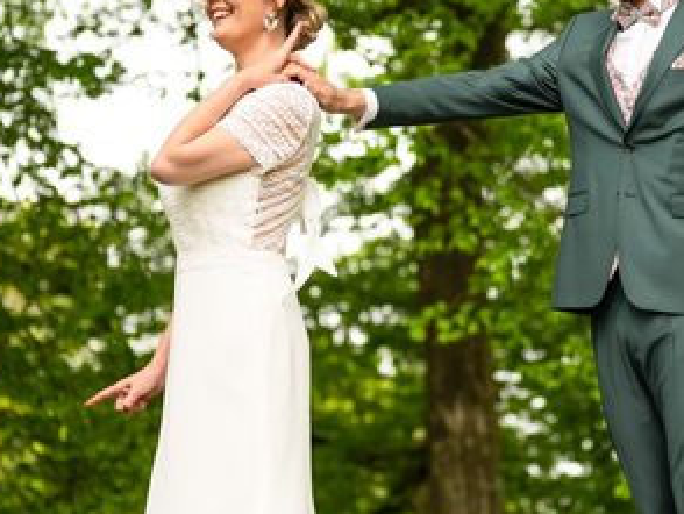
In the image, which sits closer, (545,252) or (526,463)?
(545,252)

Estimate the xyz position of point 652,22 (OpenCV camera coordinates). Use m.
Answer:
(0.91, -0.69, 5.59)

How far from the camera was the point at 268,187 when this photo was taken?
17.7 ft

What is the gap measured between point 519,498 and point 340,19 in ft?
31.1

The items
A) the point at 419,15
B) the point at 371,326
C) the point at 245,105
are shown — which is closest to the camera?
the point at 245,105

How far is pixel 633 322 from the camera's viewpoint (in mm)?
5464

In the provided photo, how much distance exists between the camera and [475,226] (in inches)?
587

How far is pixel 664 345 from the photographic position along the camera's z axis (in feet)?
17.6

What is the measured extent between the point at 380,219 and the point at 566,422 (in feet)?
13.6

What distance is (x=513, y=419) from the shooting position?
2182 cm

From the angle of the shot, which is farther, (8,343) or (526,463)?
(526,463)

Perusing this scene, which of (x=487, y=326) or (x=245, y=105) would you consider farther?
(x=487, y=326)

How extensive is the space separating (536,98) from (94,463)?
32.2ft

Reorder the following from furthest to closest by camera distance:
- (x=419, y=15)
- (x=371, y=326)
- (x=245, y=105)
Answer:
(x=371, y=326), (x=419, y=15), (x=245, y=105)

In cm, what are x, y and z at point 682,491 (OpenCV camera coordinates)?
(96, 66, 534)

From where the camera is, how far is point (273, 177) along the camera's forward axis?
540 centimetres

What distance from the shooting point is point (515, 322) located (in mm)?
15196

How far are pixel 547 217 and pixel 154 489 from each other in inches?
431

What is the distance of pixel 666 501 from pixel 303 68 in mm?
1638

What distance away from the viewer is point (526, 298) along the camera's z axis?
16.7 metres

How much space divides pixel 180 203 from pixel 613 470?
1554 centimetres

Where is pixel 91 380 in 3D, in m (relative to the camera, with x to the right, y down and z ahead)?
(-1.93, 0.95, 14.72)

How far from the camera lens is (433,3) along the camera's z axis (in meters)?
14.4
